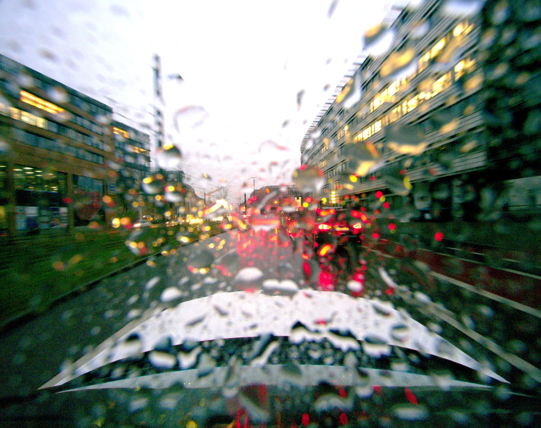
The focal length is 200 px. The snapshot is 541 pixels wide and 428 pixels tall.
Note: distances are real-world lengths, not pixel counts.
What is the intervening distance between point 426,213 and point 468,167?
17.1 ft

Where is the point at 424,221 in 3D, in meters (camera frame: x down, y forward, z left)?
(0.87, 20.32, -15.10)

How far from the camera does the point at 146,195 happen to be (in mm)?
42779

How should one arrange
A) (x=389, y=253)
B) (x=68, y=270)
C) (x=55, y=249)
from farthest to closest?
(x=55, y=249), (x=389, y=253), (x=68, y=270)

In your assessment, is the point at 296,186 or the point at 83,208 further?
the point at 296,186

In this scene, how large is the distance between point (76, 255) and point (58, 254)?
160cm

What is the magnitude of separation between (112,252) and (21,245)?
37.6 ft

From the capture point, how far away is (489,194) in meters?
22.0

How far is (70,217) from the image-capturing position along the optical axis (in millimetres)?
36465

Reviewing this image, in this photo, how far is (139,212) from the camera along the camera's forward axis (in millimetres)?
56774

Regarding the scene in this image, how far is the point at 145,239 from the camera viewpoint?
16.4 meters

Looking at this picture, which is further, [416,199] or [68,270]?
[416,199]

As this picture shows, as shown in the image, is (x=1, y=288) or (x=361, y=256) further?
(x=361, y=256)

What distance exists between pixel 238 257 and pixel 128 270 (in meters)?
3.26

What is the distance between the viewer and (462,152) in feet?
59.4

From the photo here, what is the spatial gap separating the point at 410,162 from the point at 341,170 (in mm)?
13332

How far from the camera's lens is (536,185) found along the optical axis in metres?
31.4

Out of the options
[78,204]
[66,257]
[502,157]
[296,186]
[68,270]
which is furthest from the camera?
[296,186]

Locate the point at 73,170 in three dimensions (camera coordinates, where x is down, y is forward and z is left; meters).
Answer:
(-7.69, 37.41, 37.18)

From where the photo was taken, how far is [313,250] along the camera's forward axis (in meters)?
7.50

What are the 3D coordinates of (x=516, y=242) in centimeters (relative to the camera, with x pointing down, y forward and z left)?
(123, 843, -1009)

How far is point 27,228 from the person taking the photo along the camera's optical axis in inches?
1212

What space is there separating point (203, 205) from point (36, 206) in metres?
31.4
